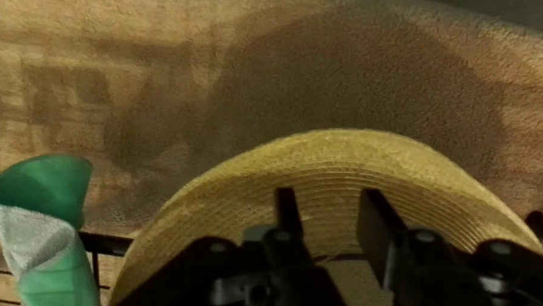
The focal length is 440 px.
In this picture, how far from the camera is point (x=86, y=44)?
41.2cm
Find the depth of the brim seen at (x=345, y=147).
26.3cm
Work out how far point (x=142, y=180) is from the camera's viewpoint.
46.1cm
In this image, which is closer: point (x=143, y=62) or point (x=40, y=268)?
Point (x=40, y=268)
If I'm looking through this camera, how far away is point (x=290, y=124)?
42.7cm
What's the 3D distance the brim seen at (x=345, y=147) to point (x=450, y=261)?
14.9cm
